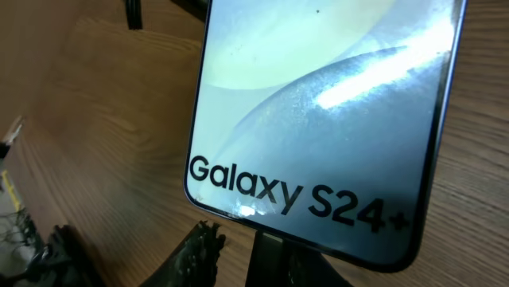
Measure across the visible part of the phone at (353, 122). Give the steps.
Real span ~ 7.3 cm
Opposite edges: (196, 93), (439, 139)
Span in pixels = sqrt((439 - 196)**2 + (139 - 93)**2) = 247 px
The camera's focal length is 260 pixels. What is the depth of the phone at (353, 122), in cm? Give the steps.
Distance from the camera = focal length * real span / span in pixels = 260 * 7.3 / 247 = 7.7 cm
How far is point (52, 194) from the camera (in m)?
0.49
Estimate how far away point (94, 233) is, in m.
0.40
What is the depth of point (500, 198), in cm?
18.0
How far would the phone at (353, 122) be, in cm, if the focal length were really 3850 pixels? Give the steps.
Distance from the camera = focal length * real span / span in pixels = 3850 * 7.3 / 247 = 113.8 cm
